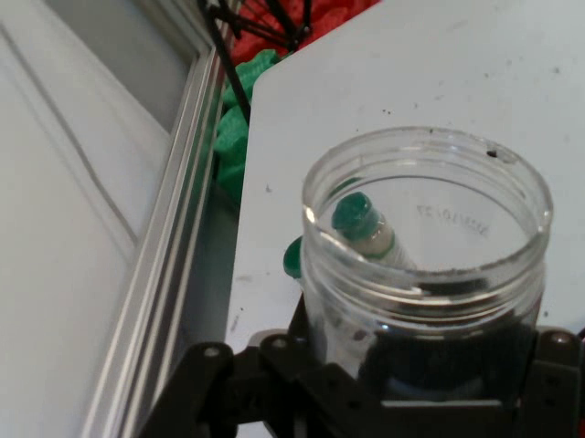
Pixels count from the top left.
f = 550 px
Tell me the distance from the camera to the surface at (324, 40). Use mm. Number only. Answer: 833
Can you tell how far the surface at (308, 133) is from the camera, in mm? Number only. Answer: 685
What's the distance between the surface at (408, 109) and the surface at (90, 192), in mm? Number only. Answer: 440
